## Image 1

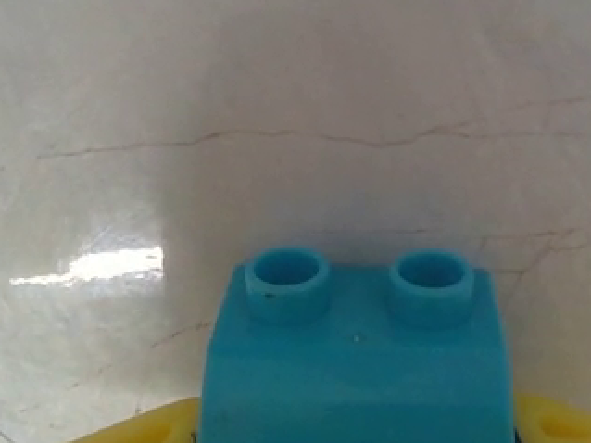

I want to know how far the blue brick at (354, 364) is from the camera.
Close to 7.4 cm.
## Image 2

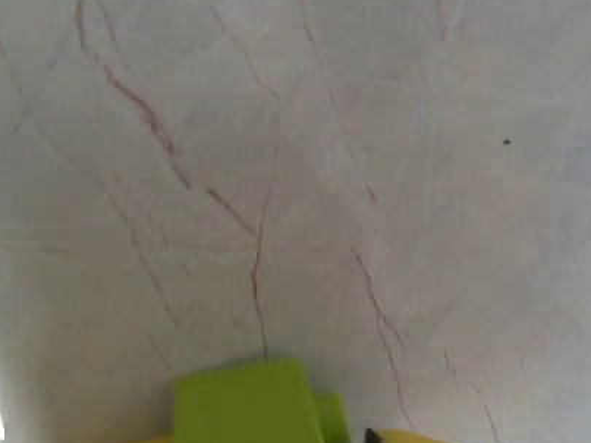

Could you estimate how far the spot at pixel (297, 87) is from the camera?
I'd say 7.4 cm.
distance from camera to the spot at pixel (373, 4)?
The camera is 7.3 cm from the spot at pixel (373, 4).
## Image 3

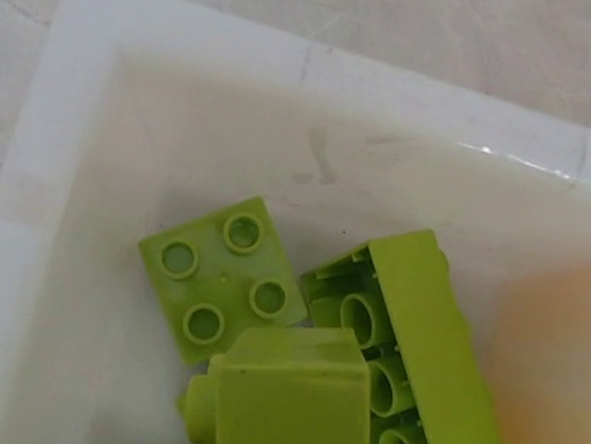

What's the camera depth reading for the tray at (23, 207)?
8.0 cm.
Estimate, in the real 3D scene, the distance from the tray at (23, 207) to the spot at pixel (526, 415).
Somewhere around 11.8 cm.
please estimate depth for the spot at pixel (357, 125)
Roughly 9.2 cm from the viewpoint.
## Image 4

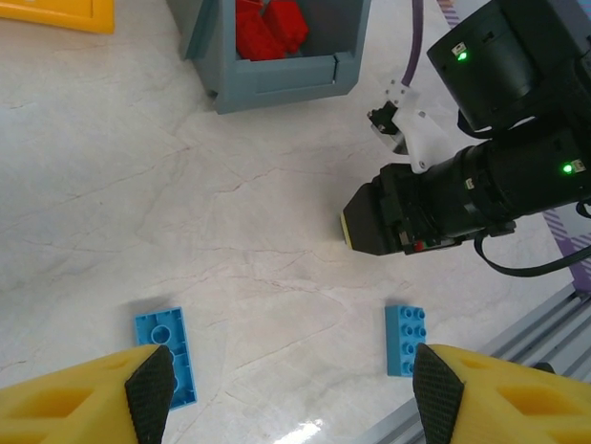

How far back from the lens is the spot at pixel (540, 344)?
46.6 cm from the camera.
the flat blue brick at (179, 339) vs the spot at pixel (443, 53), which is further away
I think the flat blue brick at (179, 339).
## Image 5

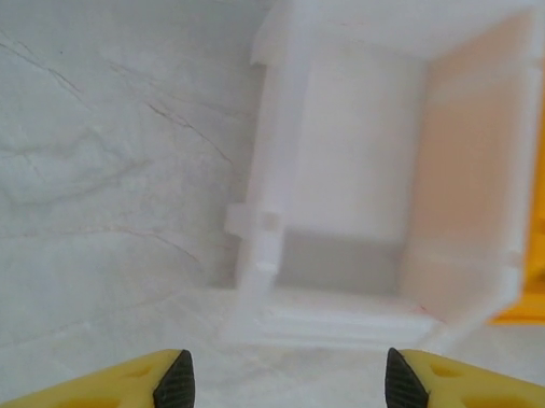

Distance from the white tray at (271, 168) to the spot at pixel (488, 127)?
Close to 11.3 cm.
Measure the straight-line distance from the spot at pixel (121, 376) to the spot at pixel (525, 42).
Roughly 20.2 cm in a straight line.
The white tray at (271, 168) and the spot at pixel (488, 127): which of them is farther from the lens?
The spot at pixel (488, 127).
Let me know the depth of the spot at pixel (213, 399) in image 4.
27.1 cm from the camera.
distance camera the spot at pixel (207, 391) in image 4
Roughly 27.1 cm.
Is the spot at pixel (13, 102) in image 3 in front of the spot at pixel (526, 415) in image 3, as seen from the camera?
no
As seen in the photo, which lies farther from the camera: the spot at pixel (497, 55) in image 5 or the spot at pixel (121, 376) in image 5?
The spot at pixel (497, 55) in image 5 is deeper.
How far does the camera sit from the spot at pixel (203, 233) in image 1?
Depth: 9.1 cm.
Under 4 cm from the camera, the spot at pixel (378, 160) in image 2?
no
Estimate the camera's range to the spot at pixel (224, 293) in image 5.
Roughly 22.4 cm.
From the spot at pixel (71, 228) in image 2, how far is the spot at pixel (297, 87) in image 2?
Estimated: 3.4 cm.
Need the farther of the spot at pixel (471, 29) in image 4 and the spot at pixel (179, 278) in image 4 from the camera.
The spot at pixel (179, 278) in image 4 is further.
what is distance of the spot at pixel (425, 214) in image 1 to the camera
Depth: 8.5 cm.
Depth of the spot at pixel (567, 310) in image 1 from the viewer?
Maybe 8.9 cm.
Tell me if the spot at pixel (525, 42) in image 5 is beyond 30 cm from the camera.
no
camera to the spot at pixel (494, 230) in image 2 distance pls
I'd say 9.3 cm.
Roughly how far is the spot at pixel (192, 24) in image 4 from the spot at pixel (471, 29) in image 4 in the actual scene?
Best guess: 21.8 cm.
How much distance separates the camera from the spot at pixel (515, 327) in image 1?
9.1 cm or so.
